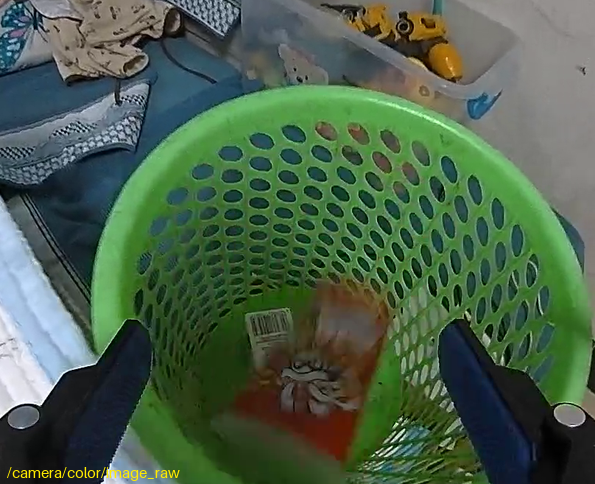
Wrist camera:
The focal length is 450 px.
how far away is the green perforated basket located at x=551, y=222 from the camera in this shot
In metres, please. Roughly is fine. Looks like 0.26 m.
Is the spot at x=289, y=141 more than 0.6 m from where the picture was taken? no
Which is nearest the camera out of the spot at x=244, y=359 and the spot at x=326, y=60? Pretty sure it's the spot at x=244, y=359.
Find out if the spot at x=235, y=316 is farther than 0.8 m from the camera no
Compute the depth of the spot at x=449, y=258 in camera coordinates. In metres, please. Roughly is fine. Somewhere near 0.34 m.
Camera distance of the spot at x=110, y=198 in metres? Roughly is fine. It's roughly 0.62 m from the lens.
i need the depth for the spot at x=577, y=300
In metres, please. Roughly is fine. The depth is 0.23 m.
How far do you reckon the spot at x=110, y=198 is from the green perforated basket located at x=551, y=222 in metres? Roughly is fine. approx 0.57 m
